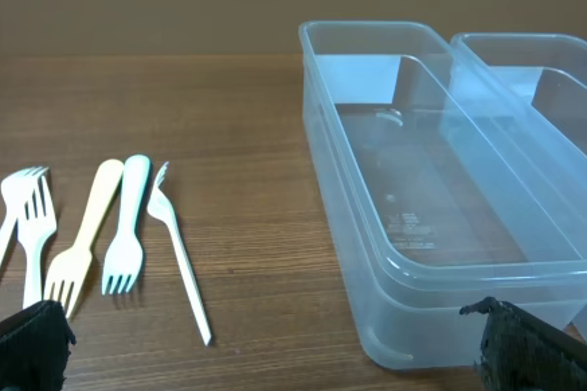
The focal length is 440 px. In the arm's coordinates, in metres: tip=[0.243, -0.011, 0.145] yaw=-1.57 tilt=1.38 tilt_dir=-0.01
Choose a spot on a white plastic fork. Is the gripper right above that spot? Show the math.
White plastic fork: at (18, 184)
Spot straight below the gripper: below the picture
Gap right in the picture ≈ -0.204 m
Gap up in the picture ≈ 0.216 m
Picture right, in the arm's axes = (cos(yaw), sin(yaw)) = (cos(-1.57), sin(-1.57)) = (0.001, -1.000)
Picture up, in the arm's axes = (-sin(yaw), cos(yaw)) = (1.000, 0.001)
Move = gap right × picture right + gap up × picture up = -0.204 × (0.001, -1.000) + 0.216 × (1.000, 0.001) = (0.216, 0.204) m
Target = tip + move = (0.243, -0.011) + (0.216, 0.204) = (0.459, 0.193) m
Distance to move = √(0.216² + 0.204²) = 0.297 m
Lined up (within 0.02 m)? 0.297 ≥ 0.02, so no
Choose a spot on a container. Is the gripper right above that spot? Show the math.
Container: at (452, 238)
Spot straight below the gripper: below the picture
Gap right in the picture ≈ 0.141 m
Gap up in the picture ≈ 0.180 m
Picture right, in the arm's axes = (cos(yaw), sin(yaw)) = (cos(-1.57), sin(-1.57)) = (0.001, -1.000)
Picture up, in the arm's axes = (-sin(yaw), cos(yaw)) = (1.000, 0.001)
Move = gap right × picture right + gap up × picture up = 0.141 × (0.001, -1.000) + 0.180 × (1.000, 0.001) = (0.180, -0.141) m
Target = tip + move = (0.243, -0.011) + (0.180, -0.141) = (0.423, -0.152) m
Distance to move = √(0.180² + (-0.141)²) = 0.229 m
Lined up (within 0.02 m)? 0.229 ≥ 0.02, so no
